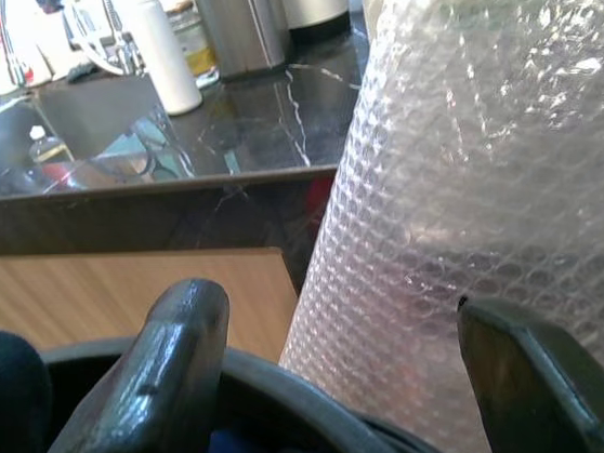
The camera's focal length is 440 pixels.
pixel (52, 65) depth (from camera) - 95 cm
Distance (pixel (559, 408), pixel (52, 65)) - 112 cm
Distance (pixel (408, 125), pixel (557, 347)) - 10 cm
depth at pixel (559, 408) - 6 cm
